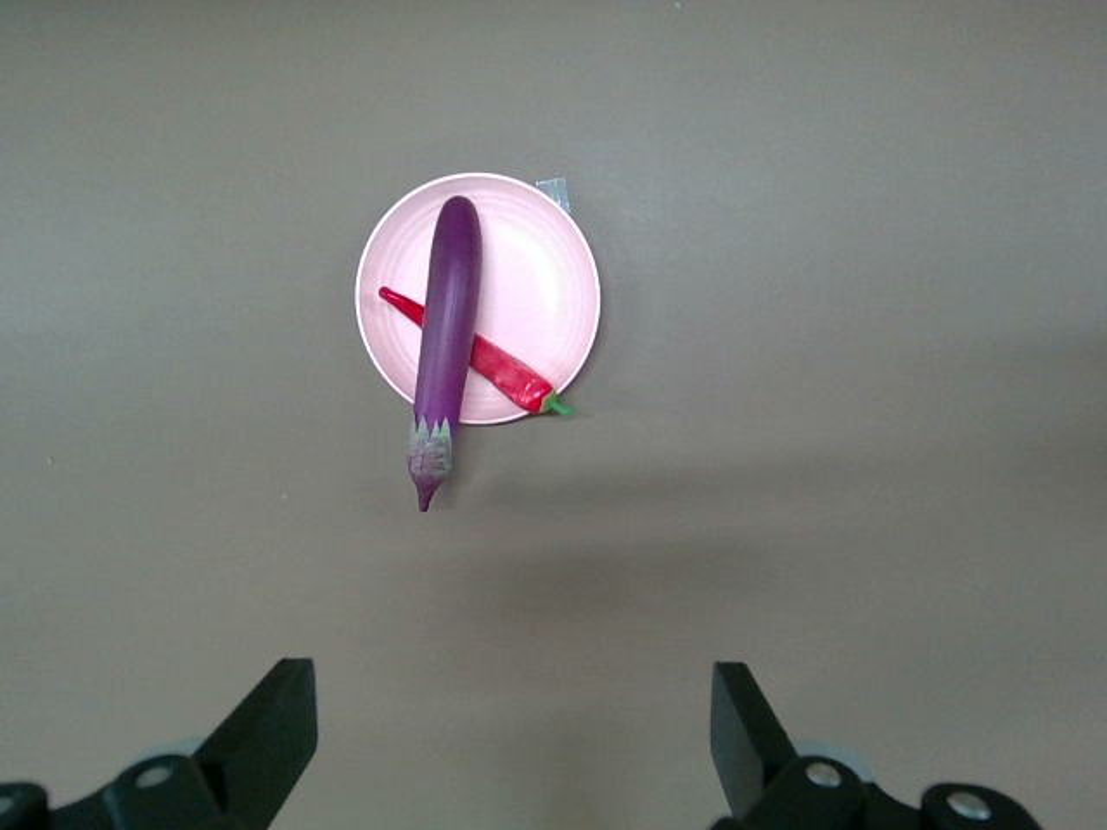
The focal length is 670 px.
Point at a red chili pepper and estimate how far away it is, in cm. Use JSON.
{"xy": [528, 389], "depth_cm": 53.8}
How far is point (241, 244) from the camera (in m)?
0.567
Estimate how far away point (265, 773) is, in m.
0.124
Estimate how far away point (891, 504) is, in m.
0.555
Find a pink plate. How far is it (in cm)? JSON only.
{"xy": [540, 284], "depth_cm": 54.7}
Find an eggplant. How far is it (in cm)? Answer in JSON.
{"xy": [455, 246], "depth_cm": 50.8}
